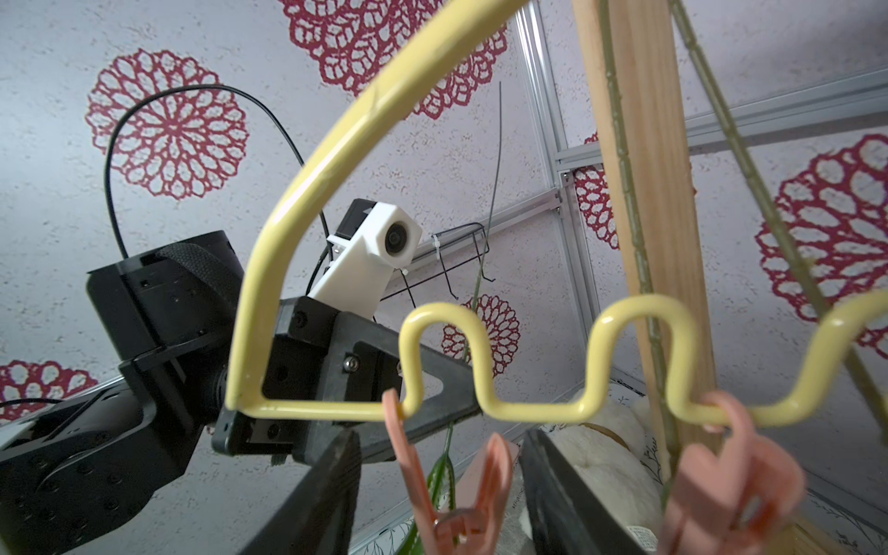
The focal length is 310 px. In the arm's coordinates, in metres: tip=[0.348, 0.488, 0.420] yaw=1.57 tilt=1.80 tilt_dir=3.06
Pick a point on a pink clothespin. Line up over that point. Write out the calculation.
Pink clothespin: pixel (710, 528)
Going straight down, the gripper lands at: (465, 510)
Gap right in the image ≈ 0.066 m
Gap up in the image ≈ -0.012 m
Image right, in the arm's axes = (cos(yaw), sin(yaw)) = (cos(1.57), sin(1.57)) = (0.001, 1.000)
Image up, in the arm's axes = (-sin(yaw), cos(yaw)) = (-1.000, 0.001)
Move = gap right × image right + gap up × image up = 0.066 × (0.001, 1.000) + (-0.012) × (-1.000, 0.001) = (0.012, 0.066) m
New position = tip + move = (0.348, 0.488) + (0.012, 0.066) = (0.360, 0.554) m
Distance to move = √(0.012² + 0.066²) = 0.067 m
Lined up before the move (within 0.02 m)? 0.067 ≥ 0.02, so no
